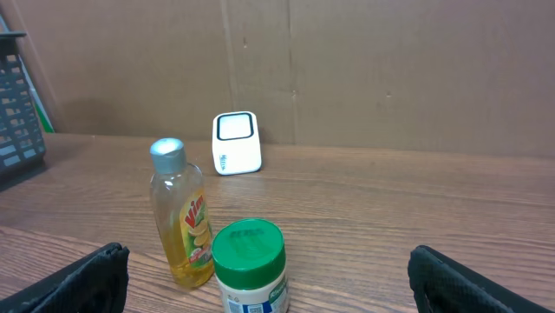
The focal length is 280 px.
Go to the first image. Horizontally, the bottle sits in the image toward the left.
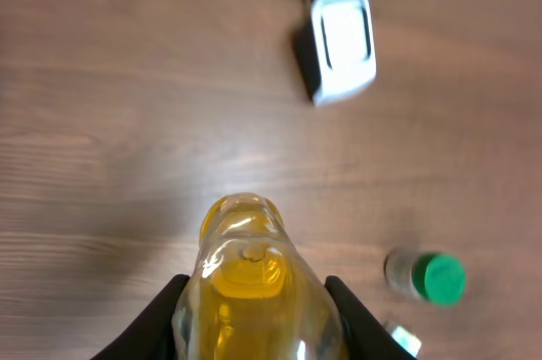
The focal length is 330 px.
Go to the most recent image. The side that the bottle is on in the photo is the right.
